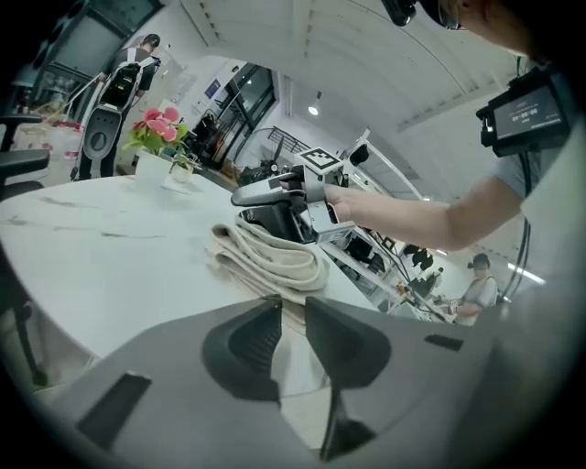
Estimate the distance between the camera and the spot at 254,177.
A: 1.343 metres
B: 0.780 metres

A

How far from the spot at 198,214 is the spot at 188,172?
A: 0.089 metres
B: 0.189 metres

B

So how far away from us is the spot at 256,105 in this picture?
A: 2.792 metres
B: 11.620 metres
C: 7.224 metres
D: 4.491 metres

D

I'd like the distance from the camera to the spot at 371,247.
A: 12.959 metres
B: 28.359 metres
C: 2.706 metres
D: 5.921 metres

C

